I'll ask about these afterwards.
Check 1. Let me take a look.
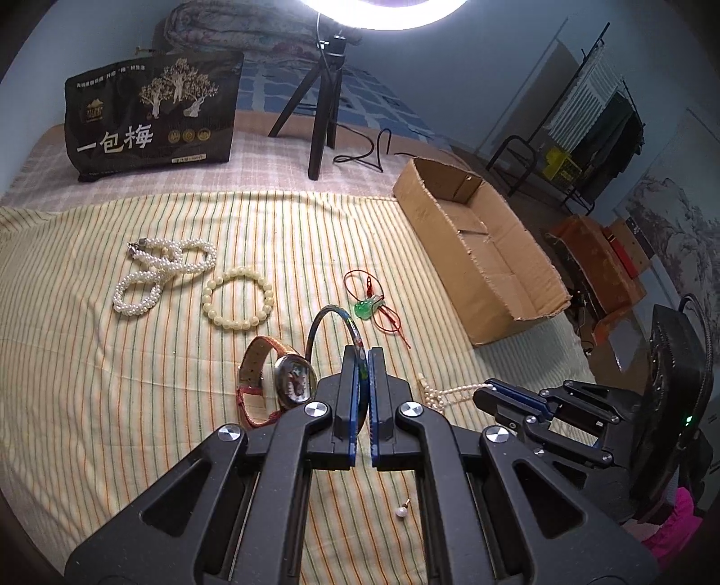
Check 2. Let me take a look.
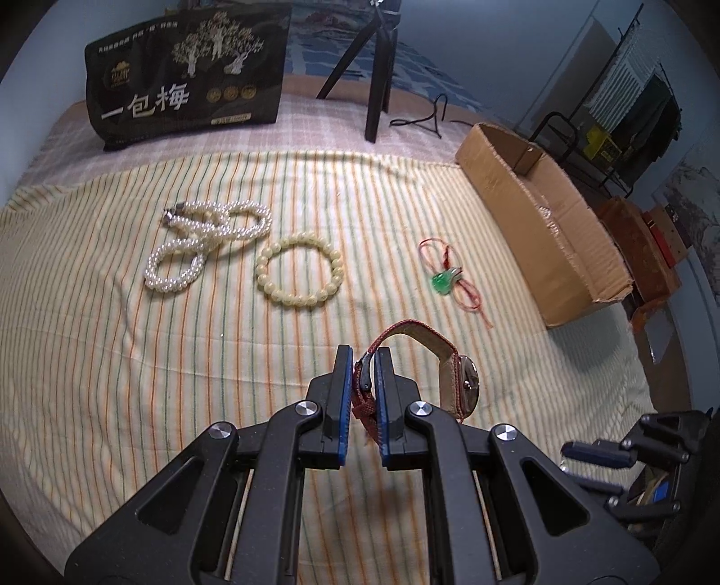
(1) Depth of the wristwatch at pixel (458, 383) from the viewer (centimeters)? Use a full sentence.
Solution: Seen from the camera, the wristwatch at pixel (458, 383) lies at a depth of 12cm.
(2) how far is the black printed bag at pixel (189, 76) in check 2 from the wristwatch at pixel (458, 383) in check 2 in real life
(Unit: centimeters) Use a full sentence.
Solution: Going straight from the wristwatch at pixel (458, 383) in check 2 to the black printed bag at pixel (189, 76) in check 2 covers 35cm.
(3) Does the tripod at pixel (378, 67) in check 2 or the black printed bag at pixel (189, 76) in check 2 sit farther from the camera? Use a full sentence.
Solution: Comparing how far the tripod at pixel (378, 67) in check 2 and the black printed bag at pixel (189, 76) in check 2 are from the camera, the farther is the tripod.
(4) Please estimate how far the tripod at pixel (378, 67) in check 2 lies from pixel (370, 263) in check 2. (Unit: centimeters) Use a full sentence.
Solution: A straight line from the tripod at pixel (378, 67) in check 2 to pixel (370, 263) in check 2 would be 25cm long.
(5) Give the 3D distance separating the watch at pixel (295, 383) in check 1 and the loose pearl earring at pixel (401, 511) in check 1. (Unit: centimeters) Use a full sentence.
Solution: The actual distance between the watch at pixel (295, 383) in check 1 and the loose pearl earring at pixel (401, 511) in check 1 is close to 13cm.
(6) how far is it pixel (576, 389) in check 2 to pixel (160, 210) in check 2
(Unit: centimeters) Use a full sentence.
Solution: The Euclidean distance from pixel (576, 389) in check 2 to pixel (160, 210) in check 2 measures 42cm.
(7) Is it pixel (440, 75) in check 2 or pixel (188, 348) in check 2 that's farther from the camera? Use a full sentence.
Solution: Out of pixel (440, 75) in check 2 and pixel (188, 348) in check 2, the one further from the camera is pixel (440, 75) in check 2.
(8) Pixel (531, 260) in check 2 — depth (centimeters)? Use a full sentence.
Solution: Pixel (531, 260) in check 2 sits 24cm from the camera.
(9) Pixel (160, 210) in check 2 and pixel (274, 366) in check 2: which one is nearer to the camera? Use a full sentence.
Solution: Pixel (160, 210) in check 2 and pixel (274, 366) in check 2 differ in depth, and the closer of them is pixel (274, 366) in check 2.
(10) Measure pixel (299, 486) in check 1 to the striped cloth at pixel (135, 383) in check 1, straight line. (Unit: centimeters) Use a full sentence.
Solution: In the real scene, pixel (299, 486) in check 1 and the striped cloth at pixel (135, 383) in check 1 are separated by 17cm, point to point.
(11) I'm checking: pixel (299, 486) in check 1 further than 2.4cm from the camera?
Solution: yes
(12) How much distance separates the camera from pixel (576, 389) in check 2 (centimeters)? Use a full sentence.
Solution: Pixel (576, 389) in check 2 sits 20cm from the camera.
